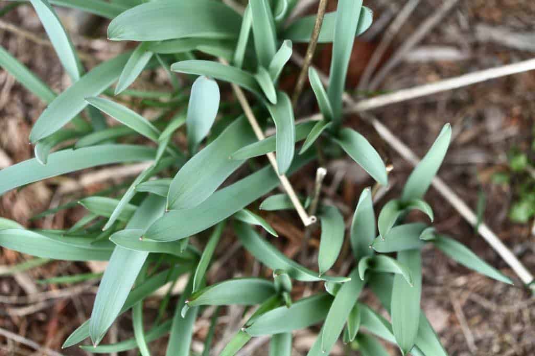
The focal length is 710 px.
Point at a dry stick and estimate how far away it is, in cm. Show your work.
Position in the image: (270, 154)
Edges: (220, 58), (307, 225)
Size in the image = √((307 - 220)² + (225 - 58)²) = 188 px
Actual size ≈ 14.3 cm
Depth = focal length × actual size / size in the image = 710 × 14.3 / 188 = 54.0 cm
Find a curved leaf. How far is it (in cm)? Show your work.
Position in the image: (276, 256)
Edges: (234, 228), (346, 281)
Size in the image = √((346 - 234)² + (281 - 228)²) = 124 px
Actual size ≈ 9.3 cm
Depth = focal length × actual size / size in the image = 710 × 9.3 / 124 = 53.3 cm
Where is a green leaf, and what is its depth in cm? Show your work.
Position in the image: (217, 205)
Edges: (148, 237), (310, 157)
Size in the image = √((310 - 148)² + (237 - 157)²) = 181 px
Actual size ≈ 13.0 cm
Depth = focal length × actual size / size in the image = 710 × 13.0 / 181 = 51.0 cm
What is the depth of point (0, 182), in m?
0.498
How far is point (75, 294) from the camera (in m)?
0.655
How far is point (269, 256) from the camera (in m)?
0.537
